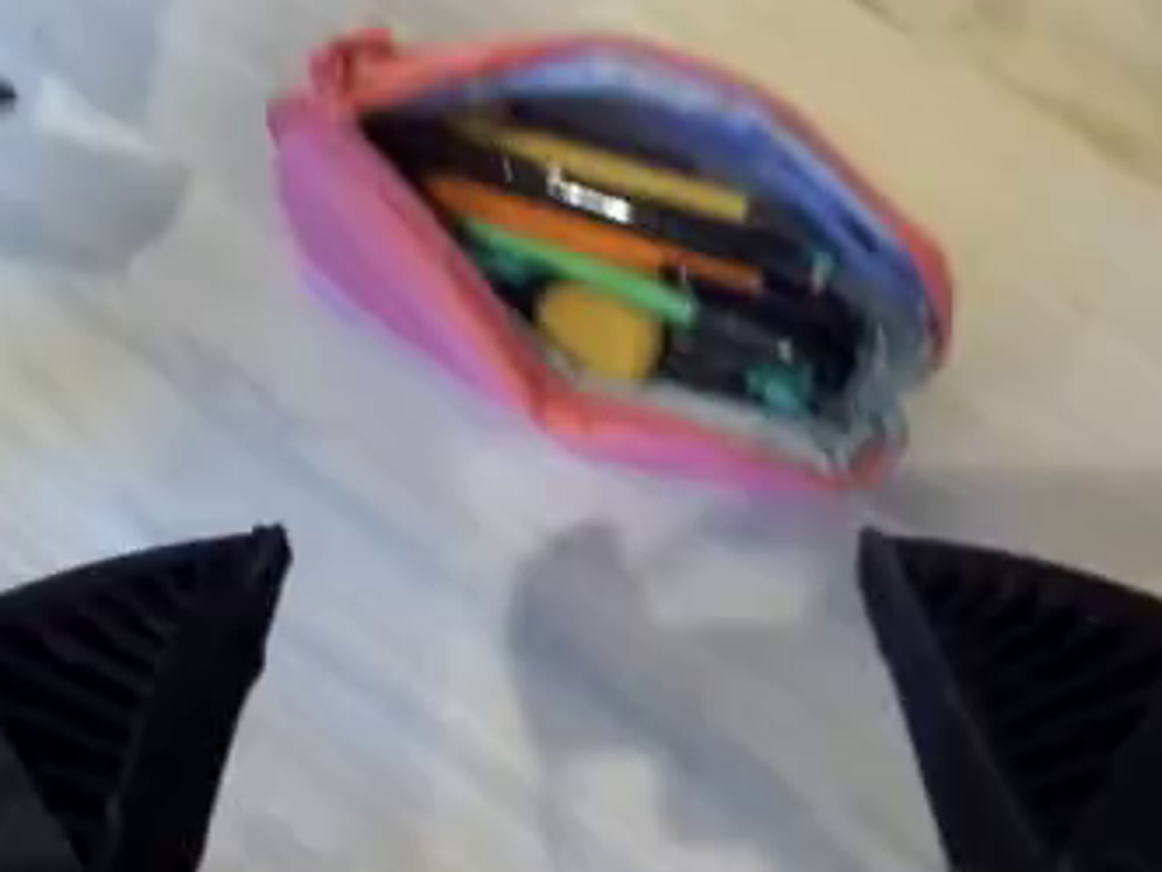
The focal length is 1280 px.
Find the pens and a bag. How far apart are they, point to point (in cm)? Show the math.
Pens: pixel (600, 232), depth ≈ 40.3 cm
Bag: pixel (474, 358), depth ≈ 37.6 cm
Offset across the image ≈ 5.6 cm
Depth offset = 40.3 - 37.6 = 2.7 cm
Straight-line distance = √(offset across the image² + depth offset²) = √(5.6² + 2.7²) = 6.2 cm
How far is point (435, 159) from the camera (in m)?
0.410
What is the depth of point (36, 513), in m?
0.473
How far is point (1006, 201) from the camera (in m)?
0.428
